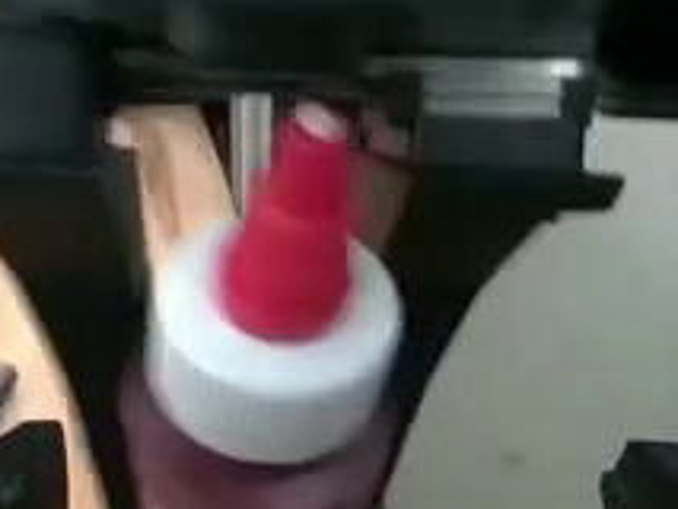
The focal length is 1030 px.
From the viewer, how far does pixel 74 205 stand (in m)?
0.124

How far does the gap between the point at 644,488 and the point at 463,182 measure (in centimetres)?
4.5

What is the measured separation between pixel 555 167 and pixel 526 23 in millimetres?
56

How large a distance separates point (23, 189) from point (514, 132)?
6.2 cm

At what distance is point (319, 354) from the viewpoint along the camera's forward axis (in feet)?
0.367

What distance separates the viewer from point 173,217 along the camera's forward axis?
2.026 ft

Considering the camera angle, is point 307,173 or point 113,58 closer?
point 307,173

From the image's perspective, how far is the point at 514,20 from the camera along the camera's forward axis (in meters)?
0.080

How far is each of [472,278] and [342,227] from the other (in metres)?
0.037

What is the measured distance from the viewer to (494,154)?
13.3cm

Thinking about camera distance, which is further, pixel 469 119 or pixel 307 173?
pixel 469 119

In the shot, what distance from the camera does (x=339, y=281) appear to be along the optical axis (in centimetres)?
10.9

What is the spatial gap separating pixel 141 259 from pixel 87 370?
0.67 inches

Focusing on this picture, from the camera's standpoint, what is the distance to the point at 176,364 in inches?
4.38

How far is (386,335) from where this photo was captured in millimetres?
117

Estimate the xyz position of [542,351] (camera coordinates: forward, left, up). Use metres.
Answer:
(1.874, -0.359, -0.175)

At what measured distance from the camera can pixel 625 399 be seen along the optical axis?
1865mm

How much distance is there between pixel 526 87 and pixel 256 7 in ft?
0.223

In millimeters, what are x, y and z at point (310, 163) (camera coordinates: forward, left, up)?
(102, 3, 9)

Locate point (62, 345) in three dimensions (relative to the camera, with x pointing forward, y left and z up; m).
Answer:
(0.138, 0.038, -0.012)

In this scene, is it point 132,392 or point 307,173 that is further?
point 132,392
